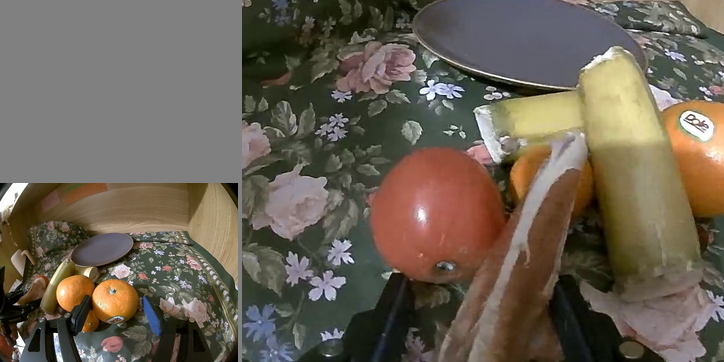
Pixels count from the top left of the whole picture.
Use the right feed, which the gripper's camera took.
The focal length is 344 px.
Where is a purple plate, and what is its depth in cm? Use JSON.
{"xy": [522, 40], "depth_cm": 26.4}
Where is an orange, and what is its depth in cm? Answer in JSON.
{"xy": [715, 166], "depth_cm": 12.2}
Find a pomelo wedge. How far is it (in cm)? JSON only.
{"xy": [506, 300], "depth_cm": 8.7}
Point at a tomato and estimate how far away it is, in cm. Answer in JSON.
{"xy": [436, 213], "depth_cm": 10.5}
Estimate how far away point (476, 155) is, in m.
0.182
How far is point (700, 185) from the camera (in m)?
0.128
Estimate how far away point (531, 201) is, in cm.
10.0
